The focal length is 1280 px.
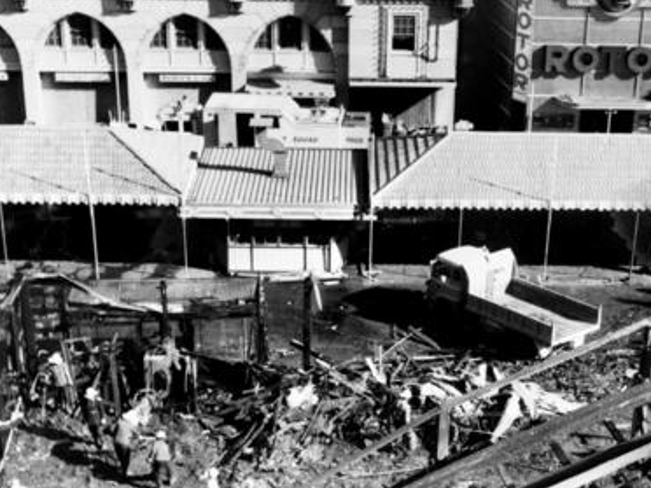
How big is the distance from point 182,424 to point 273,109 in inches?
772

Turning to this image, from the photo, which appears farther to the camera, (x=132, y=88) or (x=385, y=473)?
(x=132, y=88)

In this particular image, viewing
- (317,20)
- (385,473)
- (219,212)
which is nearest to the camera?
(385,473)

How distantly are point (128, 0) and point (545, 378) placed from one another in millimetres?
26467

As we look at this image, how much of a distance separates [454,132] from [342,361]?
11091 millimetres

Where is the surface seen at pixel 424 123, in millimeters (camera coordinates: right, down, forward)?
(4394, -5371, 56898)

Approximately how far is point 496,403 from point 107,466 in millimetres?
10559

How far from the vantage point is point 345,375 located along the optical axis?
1480 inches

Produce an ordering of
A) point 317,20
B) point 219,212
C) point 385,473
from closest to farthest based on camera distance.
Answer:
point 385,473 < point 219,212 < point 317,20

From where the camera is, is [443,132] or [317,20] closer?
[443,132]

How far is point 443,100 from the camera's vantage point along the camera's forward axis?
5624cm

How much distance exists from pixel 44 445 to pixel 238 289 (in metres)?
11.0

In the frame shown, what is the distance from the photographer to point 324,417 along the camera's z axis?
3510 cm

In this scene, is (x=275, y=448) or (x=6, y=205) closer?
(x=275, y=448)

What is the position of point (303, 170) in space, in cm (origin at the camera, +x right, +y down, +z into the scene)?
(-77, -261, 4568)

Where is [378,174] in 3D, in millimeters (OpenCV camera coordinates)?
(1862, -2442, 44740)

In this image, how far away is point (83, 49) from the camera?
56532 mm

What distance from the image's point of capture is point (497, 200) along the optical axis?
43.8 metres

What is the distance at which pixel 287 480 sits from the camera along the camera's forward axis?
109 feet

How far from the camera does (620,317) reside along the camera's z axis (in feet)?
139

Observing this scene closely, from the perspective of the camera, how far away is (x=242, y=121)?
173ft

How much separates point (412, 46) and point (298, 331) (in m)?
18.7

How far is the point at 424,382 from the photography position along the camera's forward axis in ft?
121
